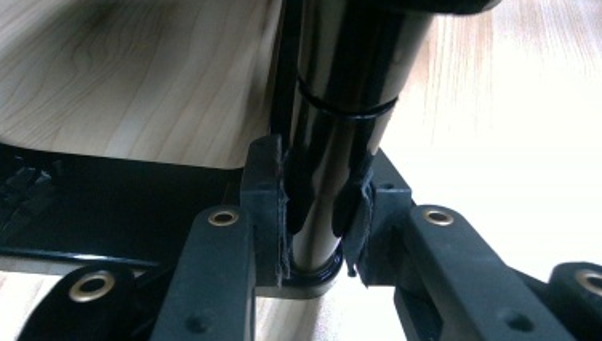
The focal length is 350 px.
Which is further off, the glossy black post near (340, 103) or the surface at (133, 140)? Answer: surface at (133, 140)
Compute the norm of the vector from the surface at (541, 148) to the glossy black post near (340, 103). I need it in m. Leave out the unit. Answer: 0.143
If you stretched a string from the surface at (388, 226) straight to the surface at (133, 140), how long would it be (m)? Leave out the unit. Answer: 0.109
